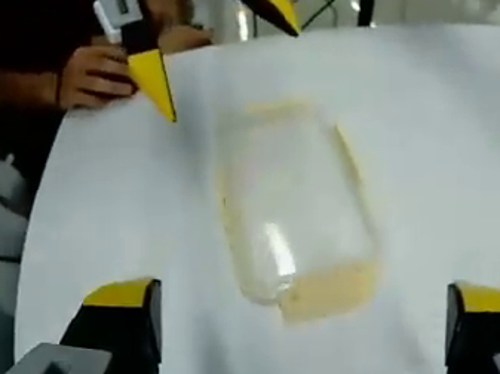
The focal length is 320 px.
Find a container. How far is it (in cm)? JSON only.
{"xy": [293, 210], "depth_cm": 24.0}
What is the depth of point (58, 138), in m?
0.301
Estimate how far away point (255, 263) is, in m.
0.211
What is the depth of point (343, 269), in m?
0.207
